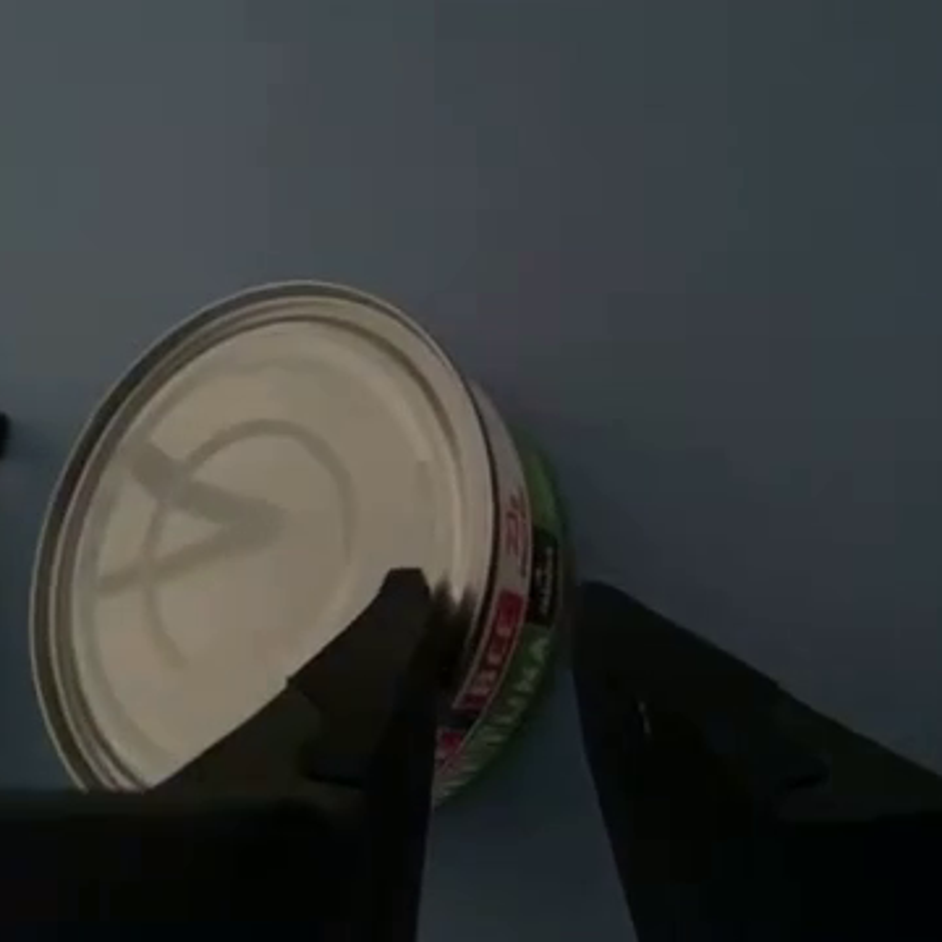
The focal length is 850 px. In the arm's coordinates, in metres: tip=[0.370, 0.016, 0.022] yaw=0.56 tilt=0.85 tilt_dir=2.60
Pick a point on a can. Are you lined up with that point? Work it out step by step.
Can: at (296, 461)
Spot straight below the gripper: (518, 625)
Offset right in the image ≈ -0.031 m
Offset up in the image ≈ 0.026 m
Image right, in the arm's axes = (cos(yaw), sin(yaw)) = (cos(0.56), sin(0.56)) = (0.847, 0.531)
Image up, in the arm's axes = (-sin(yaw), cos(yaw)) = (-0.531, 0.847)
Move = offset right * image right + offset up * image up = -0.031 * (0.847, 0.531) + 0.026 * (-0.531, 0.847) = (-0.040, 0.006) m
New position = tip + move = (0.370, 0.016) + (-0.040, 0.006) = (0.330, 0.022) m
Distance to move = sqrt((-0.040)^2 + 0.006^2) = 0.040 m
Lined up (within 0.02 m)? 0.040 >= 0.02, so no
